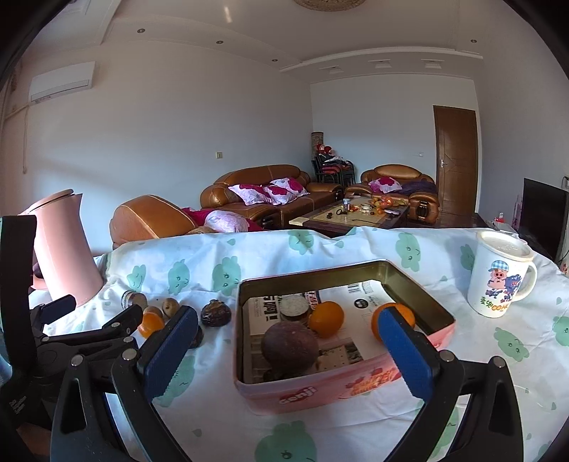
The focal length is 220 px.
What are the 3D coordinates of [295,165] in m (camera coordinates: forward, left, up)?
(3.996, -0.166, 1.531)

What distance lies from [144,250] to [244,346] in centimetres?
28.5

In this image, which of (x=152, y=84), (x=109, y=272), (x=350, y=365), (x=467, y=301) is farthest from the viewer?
(x=152, y=84)

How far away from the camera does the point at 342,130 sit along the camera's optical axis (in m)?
4.01

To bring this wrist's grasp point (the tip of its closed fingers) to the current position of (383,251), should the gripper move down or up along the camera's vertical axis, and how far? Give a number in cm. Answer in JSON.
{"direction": "up", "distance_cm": 2.7}

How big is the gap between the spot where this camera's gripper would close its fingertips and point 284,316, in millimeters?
103

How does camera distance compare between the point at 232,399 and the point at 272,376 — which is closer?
the point at 232,399

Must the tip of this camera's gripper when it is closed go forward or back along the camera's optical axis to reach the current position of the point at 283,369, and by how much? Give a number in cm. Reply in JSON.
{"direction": "forward", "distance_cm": 3.8}

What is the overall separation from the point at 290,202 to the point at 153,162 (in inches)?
69.15

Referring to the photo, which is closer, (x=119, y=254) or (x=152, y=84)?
(x=119, y=254)

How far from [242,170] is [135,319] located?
2938mm

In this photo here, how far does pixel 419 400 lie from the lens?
0.413ft

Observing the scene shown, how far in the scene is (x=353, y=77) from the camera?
339.2cm

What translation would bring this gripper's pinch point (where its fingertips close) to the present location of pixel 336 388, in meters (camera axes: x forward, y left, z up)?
(0.006, -0.036, -0.072)

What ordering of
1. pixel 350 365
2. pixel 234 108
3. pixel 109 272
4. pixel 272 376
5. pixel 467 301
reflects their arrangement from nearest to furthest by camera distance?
pixel 350 365, pixel 272 376, pixel 467 301, pixel 109 272, pixel 234 108

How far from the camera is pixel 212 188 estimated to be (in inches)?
99.09

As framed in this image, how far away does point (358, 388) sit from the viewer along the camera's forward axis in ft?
0.47

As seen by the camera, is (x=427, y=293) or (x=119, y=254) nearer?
(x=427, y=293)

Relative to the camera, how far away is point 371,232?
1.098 feet

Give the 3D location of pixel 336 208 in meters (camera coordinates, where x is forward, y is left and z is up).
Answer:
(2.079, -0.484, 0.360)

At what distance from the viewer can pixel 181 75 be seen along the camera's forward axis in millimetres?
1887

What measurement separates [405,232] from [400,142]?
13.704 ft

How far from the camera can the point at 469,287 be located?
0.23m

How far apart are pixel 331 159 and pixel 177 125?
2829 millimetres

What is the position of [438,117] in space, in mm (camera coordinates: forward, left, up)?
(2843, -2846, 2401)

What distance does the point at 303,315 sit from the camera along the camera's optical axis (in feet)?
0.73

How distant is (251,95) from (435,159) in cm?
346.5
